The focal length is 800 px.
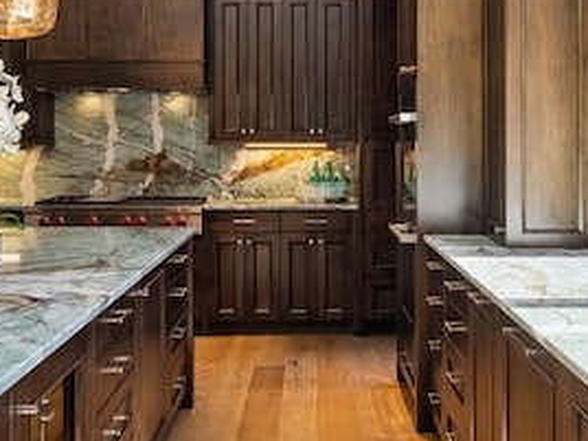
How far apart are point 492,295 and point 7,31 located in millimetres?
2297

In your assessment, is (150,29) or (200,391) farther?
(150,29)

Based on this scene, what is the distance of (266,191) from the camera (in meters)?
6.15

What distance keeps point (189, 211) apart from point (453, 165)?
2308 millimetres

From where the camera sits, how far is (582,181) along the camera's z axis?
10.5 ft

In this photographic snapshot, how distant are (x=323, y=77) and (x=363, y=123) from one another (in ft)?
1.49

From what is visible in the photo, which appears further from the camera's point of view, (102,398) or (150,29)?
(150,29)

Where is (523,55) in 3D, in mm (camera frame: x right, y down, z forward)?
(932, -668, 3164)

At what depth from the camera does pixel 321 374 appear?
480cm

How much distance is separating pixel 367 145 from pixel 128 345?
316 centimetres

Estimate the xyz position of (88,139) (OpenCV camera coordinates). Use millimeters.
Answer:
(-1556, -629, 6172)

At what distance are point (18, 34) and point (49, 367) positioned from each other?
197 cm

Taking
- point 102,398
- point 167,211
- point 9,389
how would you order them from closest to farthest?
point 9,389
point 102,398
point 167,211

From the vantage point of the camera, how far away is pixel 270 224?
5652 mm

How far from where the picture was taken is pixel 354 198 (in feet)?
19.6

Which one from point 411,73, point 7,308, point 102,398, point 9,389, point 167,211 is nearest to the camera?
point 9,389

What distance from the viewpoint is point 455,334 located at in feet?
9.95

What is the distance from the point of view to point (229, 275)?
5.69m

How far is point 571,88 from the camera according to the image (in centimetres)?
318

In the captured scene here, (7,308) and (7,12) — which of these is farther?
(7,12)

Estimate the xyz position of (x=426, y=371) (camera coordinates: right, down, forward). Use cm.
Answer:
(62, 69, 377)

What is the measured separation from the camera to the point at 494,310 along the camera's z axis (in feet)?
7.77

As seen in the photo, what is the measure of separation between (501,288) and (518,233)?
956 millimetres
